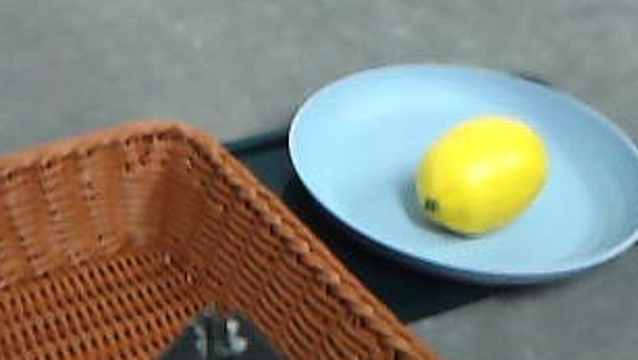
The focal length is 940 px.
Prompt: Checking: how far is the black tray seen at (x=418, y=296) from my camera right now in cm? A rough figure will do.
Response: 48 centimetres.

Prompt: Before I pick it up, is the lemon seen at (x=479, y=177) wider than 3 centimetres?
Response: Yes.

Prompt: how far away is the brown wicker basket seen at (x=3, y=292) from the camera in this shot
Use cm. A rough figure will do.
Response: 46 centimetres.

